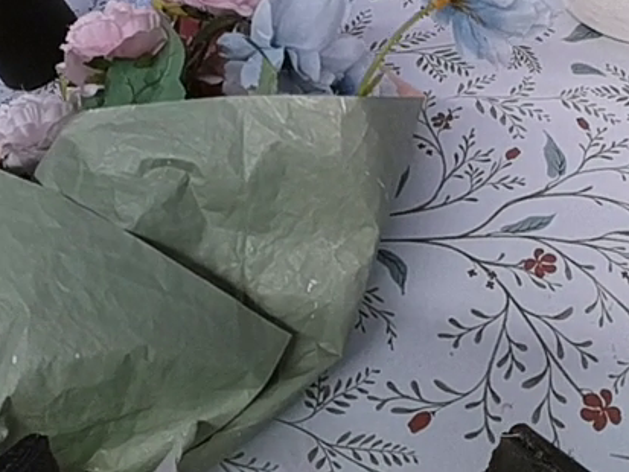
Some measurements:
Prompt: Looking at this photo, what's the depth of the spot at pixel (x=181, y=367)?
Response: 0.189 metres

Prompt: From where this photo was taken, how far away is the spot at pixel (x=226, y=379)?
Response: 0.197 metres

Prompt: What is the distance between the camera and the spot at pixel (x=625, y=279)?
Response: 0.219 metres

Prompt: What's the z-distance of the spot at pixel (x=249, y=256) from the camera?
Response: 0.208 metres

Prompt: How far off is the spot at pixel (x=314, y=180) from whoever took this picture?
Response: 0.197 metres

